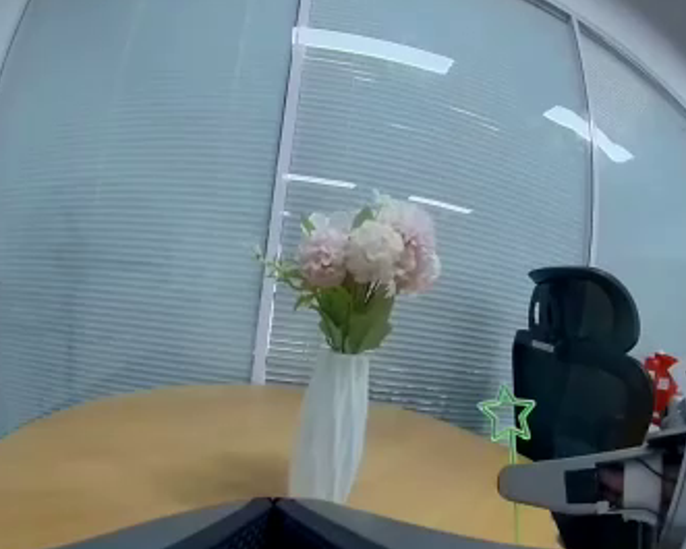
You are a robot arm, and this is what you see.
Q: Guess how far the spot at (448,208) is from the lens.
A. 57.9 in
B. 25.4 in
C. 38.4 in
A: C. 38.4 in
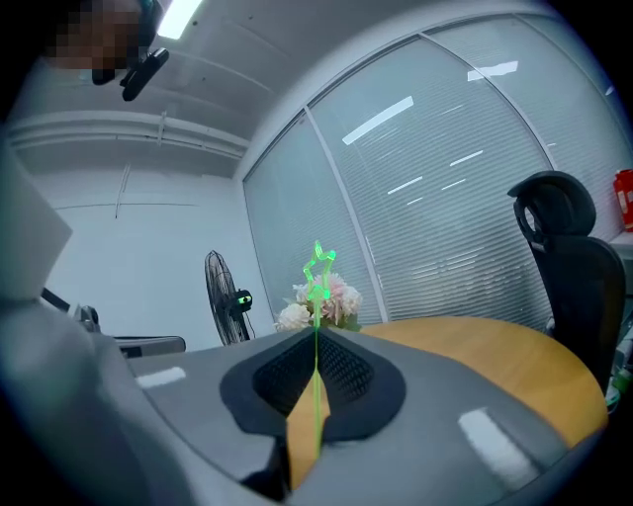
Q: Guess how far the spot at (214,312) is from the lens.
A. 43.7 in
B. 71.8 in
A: A. 43.7 in
